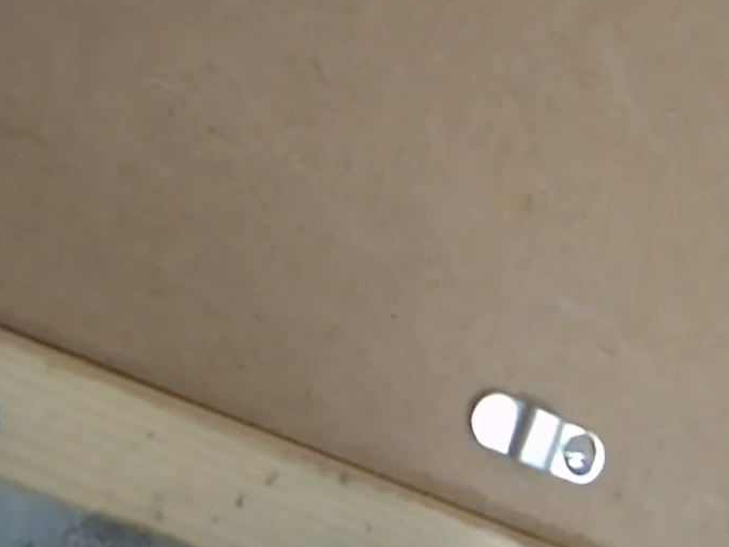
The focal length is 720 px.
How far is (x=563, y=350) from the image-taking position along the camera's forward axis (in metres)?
0.11

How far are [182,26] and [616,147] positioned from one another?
6.7cm

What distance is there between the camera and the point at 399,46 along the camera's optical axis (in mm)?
105

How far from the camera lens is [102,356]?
0.09 m

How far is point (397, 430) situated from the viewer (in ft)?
0.34

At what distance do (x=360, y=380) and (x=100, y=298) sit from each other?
3.7 cm

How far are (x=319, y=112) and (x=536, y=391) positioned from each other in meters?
0.05

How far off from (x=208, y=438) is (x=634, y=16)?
8.8 centimetres

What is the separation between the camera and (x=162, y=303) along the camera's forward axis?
0.10m

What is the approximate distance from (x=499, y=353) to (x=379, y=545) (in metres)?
0.03

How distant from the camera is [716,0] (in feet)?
0.39

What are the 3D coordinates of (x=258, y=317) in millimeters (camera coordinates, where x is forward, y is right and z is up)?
(98, -15, -6)

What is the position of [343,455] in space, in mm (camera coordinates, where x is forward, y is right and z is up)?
(101, -3, -24)

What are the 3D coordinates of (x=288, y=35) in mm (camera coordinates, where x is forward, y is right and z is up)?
(100, -11, 30)

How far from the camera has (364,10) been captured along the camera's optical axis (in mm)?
103

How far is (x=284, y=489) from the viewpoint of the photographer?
0.297 feet

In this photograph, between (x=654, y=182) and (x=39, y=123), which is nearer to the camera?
(x=39, y=123)

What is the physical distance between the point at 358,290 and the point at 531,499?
1.60 inches

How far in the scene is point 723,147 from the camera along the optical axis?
12.0cm

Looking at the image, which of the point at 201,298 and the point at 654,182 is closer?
the point at 201,298
